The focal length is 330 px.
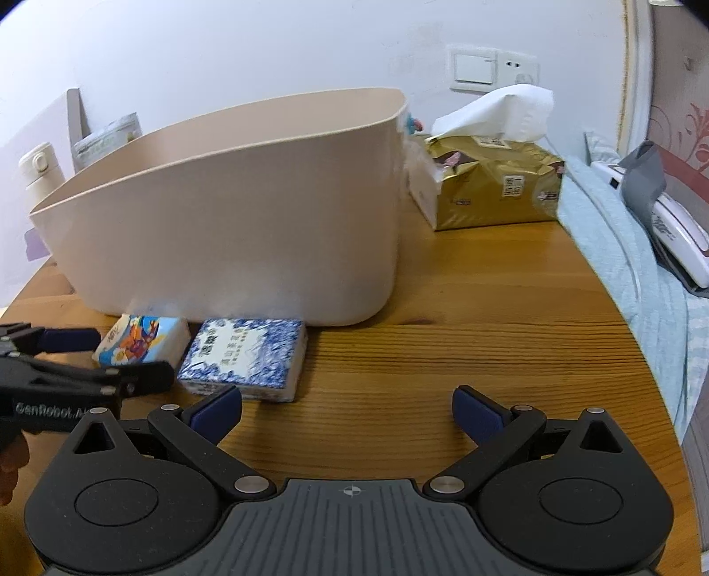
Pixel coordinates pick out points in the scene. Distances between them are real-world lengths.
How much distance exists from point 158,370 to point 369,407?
0.387 feet

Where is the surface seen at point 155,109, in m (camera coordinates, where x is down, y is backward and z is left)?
(-0.419, -0.499, 0.405)

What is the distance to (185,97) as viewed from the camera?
490 millimetres

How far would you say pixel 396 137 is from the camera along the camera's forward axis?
0.133m

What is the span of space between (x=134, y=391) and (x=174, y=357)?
0.139 ft

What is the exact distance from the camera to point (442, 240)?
10.46 inches

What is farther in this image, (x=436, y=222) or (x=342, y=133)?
(x=436, y=222)

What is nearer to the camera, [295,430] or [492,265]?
[295,430]

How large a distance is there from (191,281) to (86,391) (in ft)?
0.275

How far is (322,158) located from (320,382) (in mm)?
115

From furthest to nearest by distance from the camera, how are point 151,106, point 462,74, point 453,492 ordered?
point 151,106 → point 462,74 → point 453,492

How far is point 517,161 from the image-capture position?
0.241m

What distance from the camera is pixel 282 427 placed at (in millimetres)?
159

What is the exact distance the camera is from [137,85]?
45.4cm

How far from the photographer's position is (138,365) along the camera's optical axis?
0.147 meters

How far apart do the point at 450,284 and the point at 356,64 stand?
0.475 metres

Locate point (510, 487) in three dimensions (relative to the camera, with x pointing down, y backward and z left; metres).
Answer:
(0.034, -0.053, -0.031)

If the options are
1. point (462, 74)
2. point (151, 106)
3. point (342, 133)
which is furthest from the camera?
point (151, 106)

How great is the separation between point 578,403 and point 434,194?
0.193 meters

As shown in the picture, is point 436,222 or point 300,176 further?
point 436,222

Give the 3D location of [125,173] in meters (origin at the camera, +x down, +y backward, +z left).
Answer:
(-0.152, -0.276, 0.248)

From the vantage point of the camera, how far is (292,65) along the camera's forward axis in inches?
18.08

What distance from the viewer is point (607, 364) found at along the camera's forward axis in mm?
159
